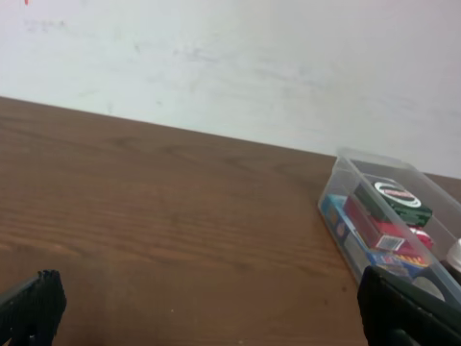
How far must the end effector move forward until its tips are level with the container at (353, 224)? Answer: 265 mm
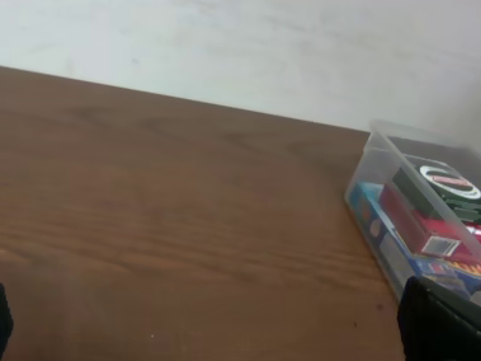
How far must the end effector move forward until its tips are level with the container at (392, 159)? Answer: 295 mm
